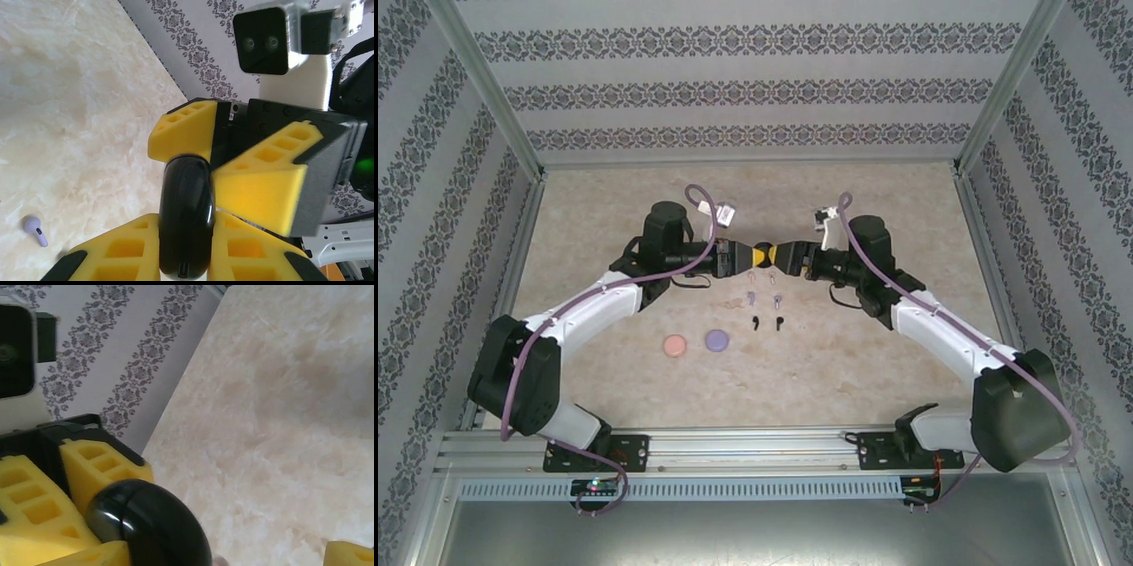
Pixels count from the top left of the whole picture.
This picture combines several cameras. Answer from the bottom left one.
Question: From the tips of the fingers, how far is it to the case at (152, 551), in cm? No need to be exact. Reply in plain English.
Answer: The fingertips are 2cm from the case at (152, 551).

